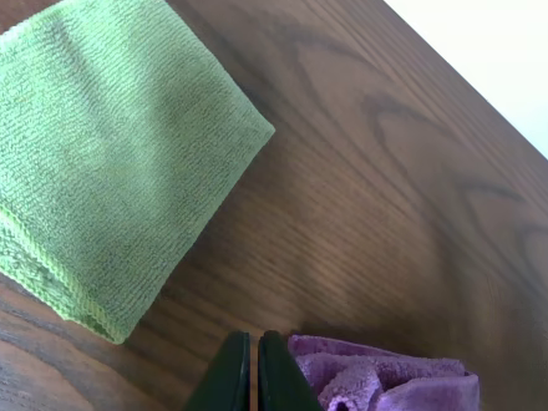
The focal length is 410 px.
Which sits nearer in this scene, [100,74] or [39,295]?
[39,295]

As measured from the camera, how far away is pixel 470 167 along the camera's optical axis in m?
0.37

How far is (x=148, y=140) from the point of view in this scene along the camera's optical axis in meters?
0.19

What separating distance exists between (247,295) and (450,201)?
0.666ft

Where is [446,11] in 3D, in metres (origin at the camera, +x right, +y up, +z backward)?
(0.145, 0.163, -0.347)

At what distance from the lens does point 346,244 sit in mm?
282

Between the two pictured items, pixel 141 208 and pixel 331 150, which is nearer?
pixel 141 208

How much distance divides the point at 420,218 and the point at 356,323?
0.335 feet

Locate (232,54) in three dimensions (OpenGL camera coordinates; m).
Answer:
(-0.027, 0.096, -0.257)

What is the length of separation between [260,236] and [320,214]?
0.159 ft

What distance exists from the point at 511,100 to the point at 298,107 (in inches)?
9.74

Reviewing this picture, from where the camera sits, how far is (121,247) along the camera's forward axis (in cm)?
16.9

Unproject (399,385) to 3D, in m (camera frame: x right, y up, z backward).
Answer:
(0.070, -0.101, -0.230)

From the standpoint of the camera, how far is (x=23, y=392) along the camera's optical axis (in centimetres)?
17.4

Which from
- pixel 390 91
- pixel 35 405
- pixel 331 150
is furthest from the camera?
pixel 390 91

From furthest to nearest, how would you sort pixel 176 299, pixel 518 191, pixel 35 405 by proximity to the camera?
pixel 518 191, pixel 176 299, pixel 35 405

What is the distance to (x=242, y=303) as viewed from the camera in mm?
236

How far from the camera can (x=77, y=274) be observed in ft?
0.50

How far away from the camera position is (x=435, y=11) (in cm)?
34.8

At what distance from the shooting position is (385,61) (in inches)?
12.94

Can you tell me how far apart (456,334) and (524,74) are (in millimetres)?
243

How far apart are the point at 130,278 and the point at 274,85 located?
0.16m

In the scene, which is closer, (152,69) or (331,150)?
(152,69)
